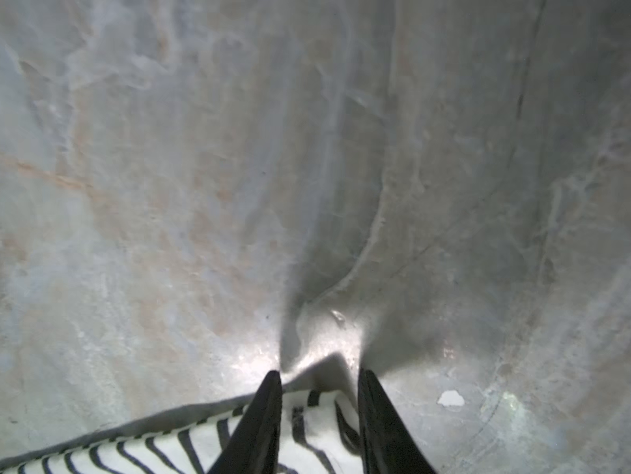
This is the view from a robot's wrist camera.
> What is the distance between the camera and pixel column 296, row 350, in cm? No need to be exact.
about 10 cm
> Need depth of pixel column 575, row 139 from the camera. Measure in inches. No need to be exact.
about 3 in
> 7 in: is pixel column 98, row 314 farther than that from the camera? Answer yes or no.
no
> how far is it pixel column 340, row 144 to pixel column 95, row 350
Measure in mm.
about 126 mm
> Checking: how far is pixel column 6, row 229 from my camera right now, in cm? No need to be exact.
about 10 cm
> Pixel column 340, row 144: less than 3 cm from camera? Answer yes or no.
no
